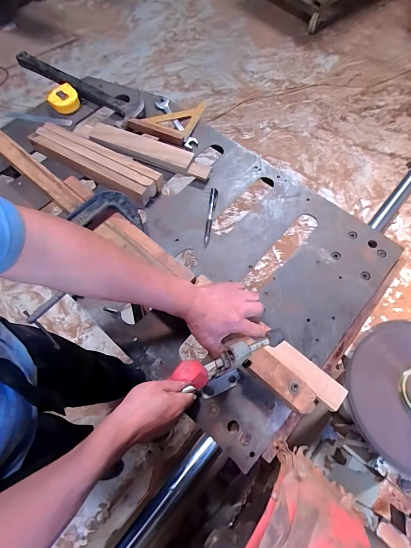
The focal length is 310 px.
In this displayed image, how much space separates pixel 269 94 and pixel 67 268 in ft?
6.697

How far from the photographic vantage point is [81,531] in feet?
3.421

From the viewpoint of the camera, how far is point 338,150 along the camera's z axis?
1799 millimetres

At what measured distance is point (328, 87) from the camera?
6.595ft

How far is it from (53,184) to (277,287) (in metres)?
0.489

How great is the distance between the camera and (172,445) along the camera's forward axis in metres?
0.682

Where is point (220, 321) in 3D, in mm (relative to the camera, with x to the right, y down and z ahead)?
(23, 73, 466)

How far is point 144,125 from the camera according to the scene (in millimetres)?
703

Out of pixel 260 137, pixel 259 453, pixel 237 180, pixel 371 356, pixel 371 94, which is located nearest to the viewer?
pixel 259 453

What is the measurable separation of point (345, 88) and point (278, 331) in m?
2.234

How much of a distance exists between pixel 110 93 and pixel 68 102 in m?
0.114

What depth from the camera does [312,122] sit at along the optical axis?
1.857 metres

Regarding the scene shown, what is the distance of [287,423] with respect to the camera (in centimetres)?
48.5

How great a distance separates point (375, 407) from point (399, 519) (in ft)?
0.511

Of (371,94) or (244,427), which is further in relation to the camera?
(371,94)

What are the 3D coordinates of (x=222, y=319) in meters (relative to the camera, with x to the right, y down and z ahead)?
(0.026, 0.070, 0.467)

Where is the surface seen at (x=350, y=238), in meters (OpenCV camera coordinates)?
(0.297, -0.074, 0.625)

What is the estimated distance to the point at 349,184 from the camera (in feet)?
5.505

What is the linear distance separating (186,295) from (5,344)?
0.344 metres

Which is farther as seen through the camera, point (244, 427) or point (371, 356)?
point (371, 356)

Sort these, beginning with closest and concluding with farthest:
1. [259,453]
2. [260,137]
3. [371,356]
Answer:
[259,453] < [371,356] < [260,137]

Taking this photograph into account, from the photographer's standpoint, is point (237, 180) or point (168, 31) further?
point (168, 31)

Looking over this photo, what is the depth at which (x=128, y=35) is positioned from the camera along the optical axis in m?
2.017
